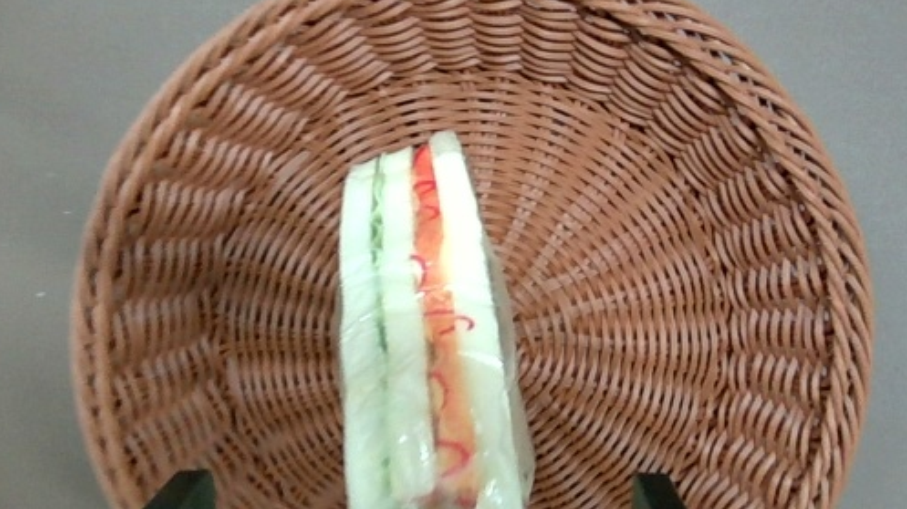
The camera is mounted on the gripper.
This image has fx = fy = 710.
### In the photo, do the fingertips sit to the right or to the left of the wicker basket at (696, 269)?
left

### Going by the photo, to move the wicker basket at (696, 269) to where the wrapped sandwich is, would you go right or left?
left

### As the frame is displayed, does the wrapped sandwich sit down or up from the wicker basket at (696, 269)?
down

